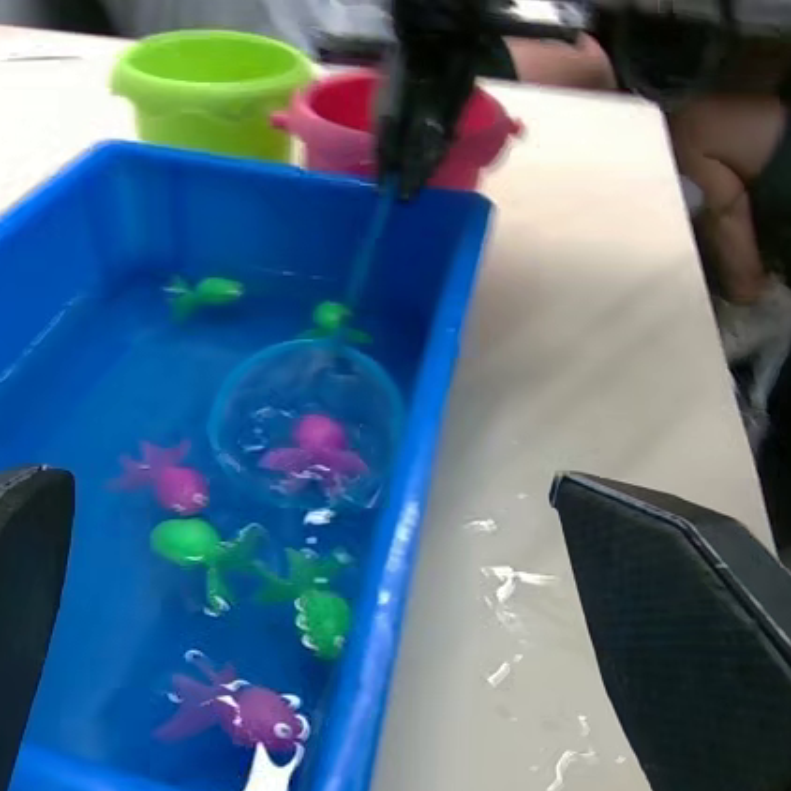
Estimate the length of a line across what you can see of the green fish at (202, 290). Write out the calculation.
Physical span ≈ 3.4 cm
Endpoints: (168, 302), (230, 281)
Span in pixels = √((230 - 168)² + (302 - 281)²) = 65 px
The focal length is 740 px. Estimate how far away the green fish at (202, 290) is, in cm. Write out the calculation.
Distance = focal length × physical span / span in pixels = 740 × 3.4 / 65 = 38.7 cm
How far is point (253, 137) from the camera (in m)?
0.393
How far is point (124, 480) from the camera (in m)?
0.276
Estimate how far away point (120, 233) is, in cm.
36.0
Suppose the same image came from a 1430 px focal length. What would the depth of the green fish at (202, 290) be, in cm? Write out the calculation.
Distance = focal length × physical span / span in pixels = 1430 × 3.4 / 65 = 74.8 cm
